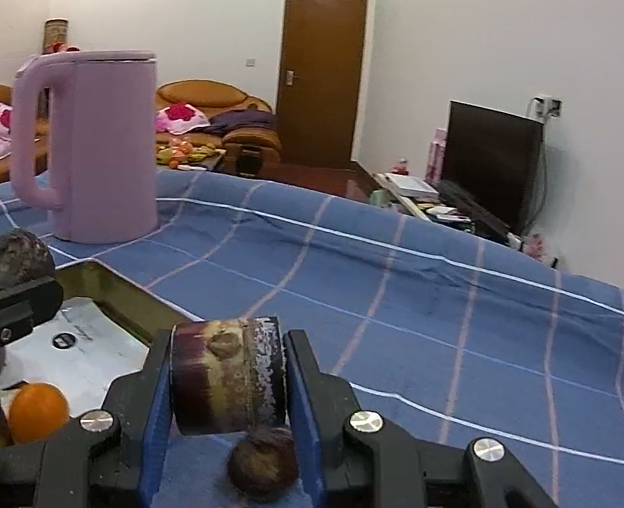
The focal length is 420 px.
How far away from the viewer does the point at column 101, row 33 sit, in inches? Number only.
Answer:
139.8
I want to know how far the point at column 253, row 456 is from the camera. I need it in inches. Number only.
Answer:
7.4
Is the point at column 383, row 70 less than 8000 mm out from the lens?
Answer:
Yes
